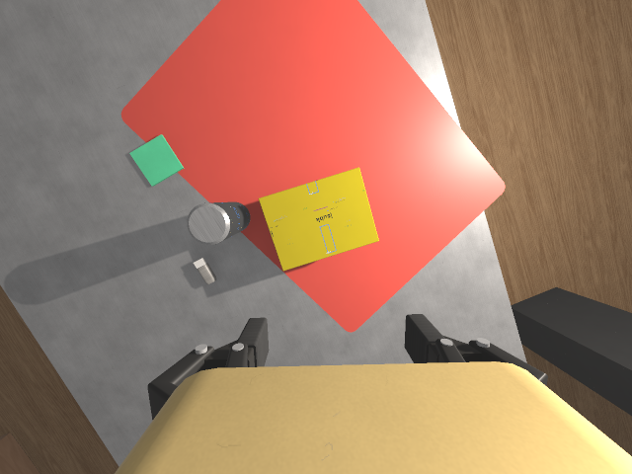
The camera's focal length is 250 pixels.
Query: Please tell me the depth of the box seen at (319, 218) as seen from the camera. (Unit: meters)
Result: The box seen at (319, 218) sits about 0.38 meters away.
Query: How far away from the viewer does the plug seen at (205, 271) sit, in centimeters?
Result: The camera is 43 centimeters from the plug seen at (205, 271).
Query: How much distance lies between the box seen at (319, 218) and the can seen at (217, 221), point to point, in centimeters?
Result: I get 15 centimeters.
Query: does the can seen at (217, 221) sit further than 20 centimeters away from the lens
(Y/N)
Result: Y
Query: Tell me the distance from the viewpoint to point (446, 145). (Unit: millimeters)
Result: Close to 442 millimeters.
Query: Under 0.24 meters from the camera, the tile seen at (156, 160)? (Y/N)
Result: N
